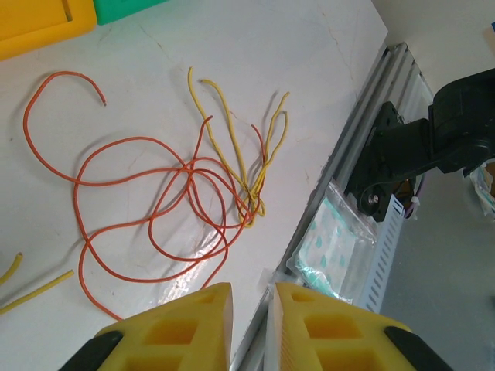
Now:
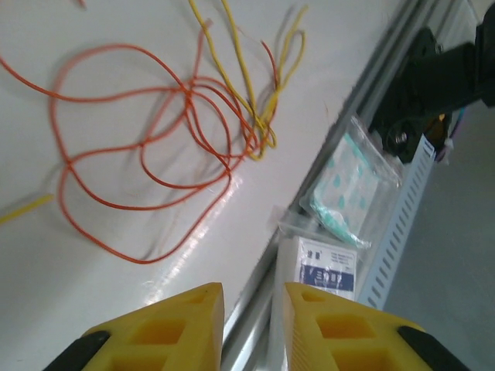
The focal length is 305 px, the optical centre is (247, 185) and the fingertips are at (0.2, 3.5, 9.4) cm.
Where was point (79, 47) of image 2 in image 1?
[99, 139]
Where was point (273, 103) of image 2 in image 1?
[261, 177]
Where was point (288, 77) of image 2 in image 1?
[274, 153]
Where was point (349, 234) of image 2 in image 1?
[331, 292]
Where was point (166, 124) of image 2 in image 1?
[171, 200]
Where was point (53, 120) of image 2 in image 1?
[75, 203]
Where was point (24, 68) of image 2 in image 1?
[54, 159]
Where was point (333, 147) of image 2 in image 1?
[314, 211]
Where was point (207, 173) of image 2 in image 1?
[205, 242]
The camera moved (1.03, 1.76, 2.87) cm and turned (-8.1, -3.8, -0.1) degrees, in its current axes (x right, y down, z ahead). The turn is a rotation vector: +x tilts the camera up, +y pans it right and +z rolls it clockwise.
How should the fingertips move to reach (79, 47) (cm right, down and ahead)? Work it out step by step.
In image 1: (99, 139)
Lens distortion: small
With the camera's turn undone = (99, 139) rotated by (8.1, 3.8, 0.1) degrees = (119, 95)
Parallax in y = 95 − 47 = 48 px
Pixels from centre = 95 − 185 = -90 px
Depth = (focal length × move down − pixels from centre × move ahead) / parallax = (305 × 1.76 − (-90) × 2.87) / 48 = (536.8 − (-258.3)) / 48 = 795.1 / 48 = 16.6 cm
Right of the camera ≈ -9.3 cm
Down from the camera ≈ -7.6 cm
From the fingertips = (right, down, depth) − fingertips = (-9.3, -7.6, 16.6) − (0.2, 3.5, 9.4) = (-9.5, -11.1, 7.2) cm
Between the fingers? no
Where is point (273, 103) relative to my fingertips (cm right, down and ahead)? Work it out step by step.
In image 1: (261, 177)
Lens distortion: small
With the camera's turn undone = (261, 177) rotated by (8.1, 3.8, 0.1) degrees = (282, 133)
Parallax in y = 133 − 103 = 30 px
Pixels from centre = 133 − 185 = -52 px
Depth = (focal length × move down − pixels from centre × move ahead) / parallax = (305 × 1.76 − (-52) × 2.87) / 30 = (536.8 − (-149.24)) / 30 = 686.04 / 30 = 22.9 cm
Right of the camera = (x − centre x) × depth / focal length = (273 − 247) × 22.9 / 305 = 2.0 cm
Down from the camera = (y − centre y) × depth / focal length = (103 − 185) × 22.9 / 305 = -6.2 cm
From the fingertips = (right, down, depth) − fingertips = (2.0, -6.2, 22.9) − (0.2, 3.5, 9.4) = (1.8, -9.7, 13.5) cm
Between the fingers? no
